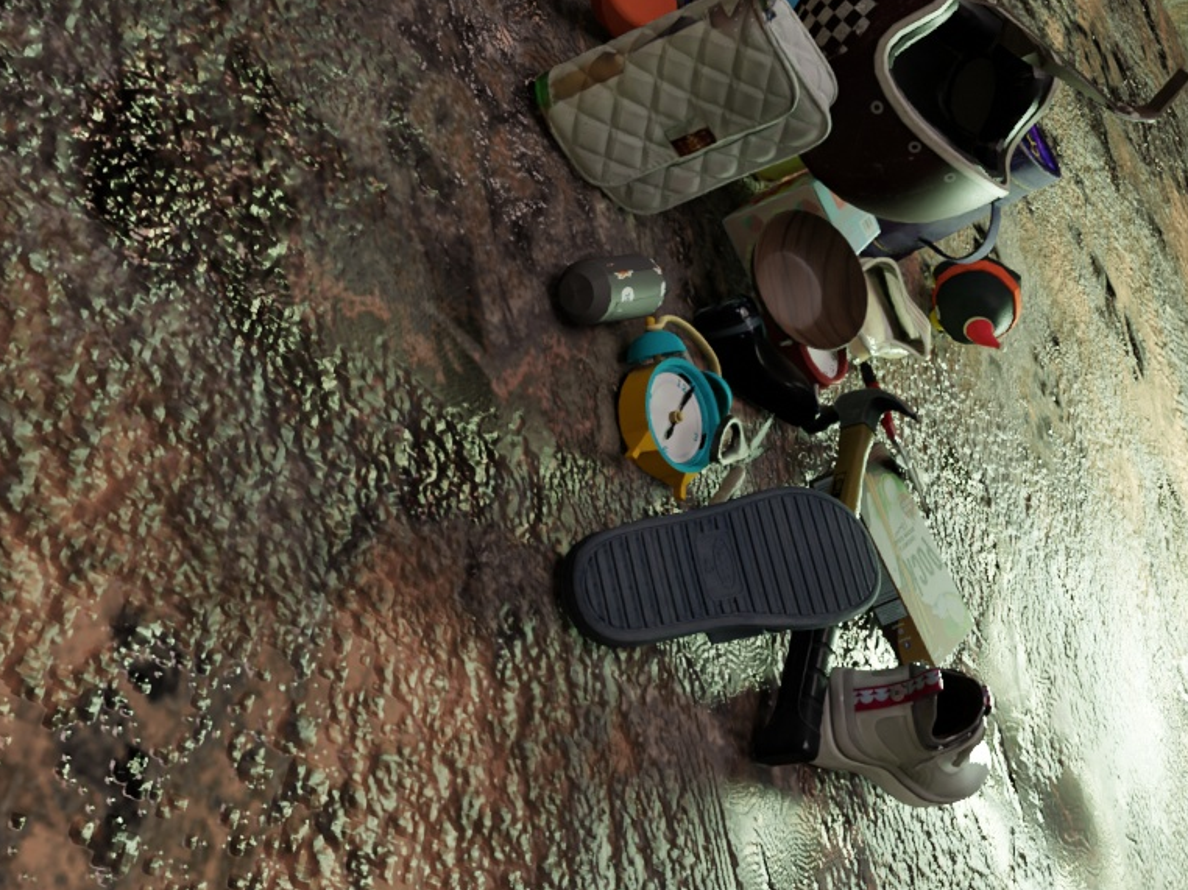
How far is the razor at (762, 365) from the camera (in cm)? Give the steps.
Opposite edges: (710, 306), (810, 433)
True size parallel to the image plane: about 13.1 cm
Size in the image = sqrt((810 - 710)^2 + (433 - 306)^2) = 162 px
Focal length: about 1430 px
Depth = focal length * true size / size in the image = 1430 * 13.1 / 162 = 115.6 cm
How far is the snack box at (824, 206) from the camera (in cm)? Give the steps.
Opposite edges: (727, 235), (874, 216)
True size parallel to the image plane: about 12.9 cm
Size in the image = sqrt((874 - 727)^2 + (235 - 216)^2) = 148 px
Depth = focal length * true size / size in the image = 1430 * 12.9 / 148 = 124.6 cm
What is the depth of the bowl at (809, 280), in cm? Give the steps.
Opposite edges: (808, 211), (809, 346)
True size parallel to the image plane: about 11.0 cm
Size in the image = sqrt((809 - 808)^2 + (346 - 211)^2) = 135 px
Depth = focal length * true size / size in the image = 1430 * 11.0 / 135 = 116.5 cm
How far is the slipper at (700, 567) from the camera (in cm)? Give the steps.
Opposite edges: (559, 581), (876, 551)
True size parallel to the image plane: about 22.0 cm
Size in the image = sqrt((876 - 559)^2 + (581 - 551)^2) = 318 px
Depth = focal length * true size / size in the image = 1430 * 22.0 / 318 = 98.9 cm
